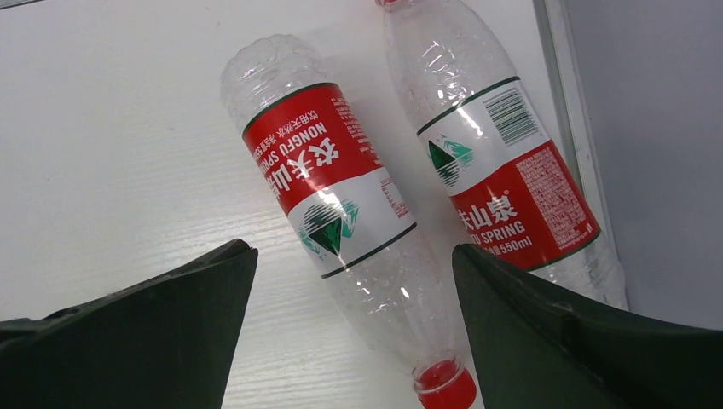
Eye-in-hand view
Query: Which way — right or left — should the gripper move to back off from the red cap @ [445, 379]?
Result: left
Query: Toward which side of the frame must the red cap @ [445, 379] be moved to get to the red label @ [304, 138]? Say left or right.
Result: left
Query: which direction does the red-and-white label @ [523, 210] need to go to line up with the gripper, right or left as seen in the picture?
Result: left
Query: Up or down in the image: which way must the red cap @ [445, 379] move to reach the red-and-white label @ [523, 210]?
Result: up
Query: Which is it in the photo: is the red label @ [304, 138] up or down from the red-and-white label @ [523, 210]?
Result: up
